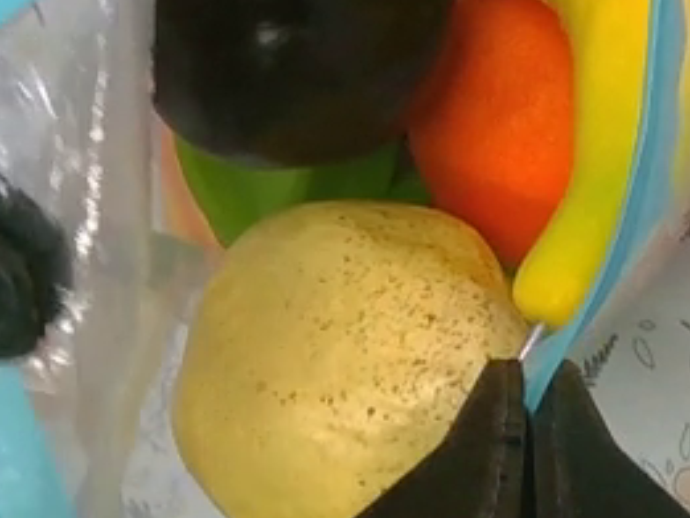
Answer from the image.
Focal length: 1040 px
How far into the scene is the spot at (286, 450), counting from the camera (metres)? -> 0.178m.
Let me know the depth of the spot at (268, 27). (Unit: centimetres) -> 18.9cm.
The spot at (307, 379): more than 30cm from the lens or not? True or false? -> False.
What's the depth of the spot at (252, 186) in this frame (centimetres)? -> 23.0cm.
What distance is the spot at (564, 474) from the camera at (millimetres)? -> 97mm.
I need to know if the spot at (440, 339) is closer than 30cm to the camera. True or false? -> True.
